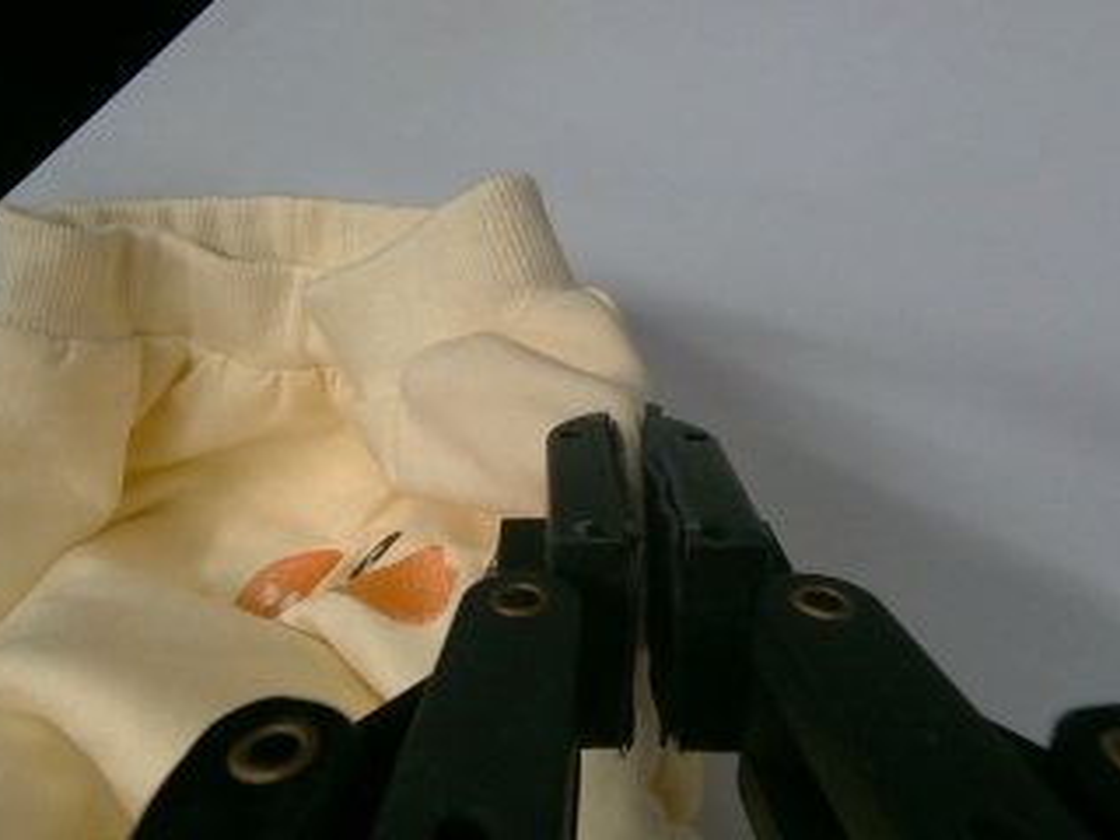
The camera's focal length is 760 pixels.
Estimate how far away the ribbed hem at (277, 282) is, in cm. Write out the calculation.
Real size ≈ 4.5 cm
Edges: (272, 196), (282, 364)
Size in the image = sqrt((282 - 272)^2 + (364 - 196)^2) = 168 px
Depth = focal length * real size / size in the image = 760 * 4.5 / 168 = 20.4 cm
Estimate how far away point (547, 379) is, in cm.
13.2
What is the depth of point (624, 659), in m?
0.077
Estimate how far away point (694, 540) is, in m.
0.075
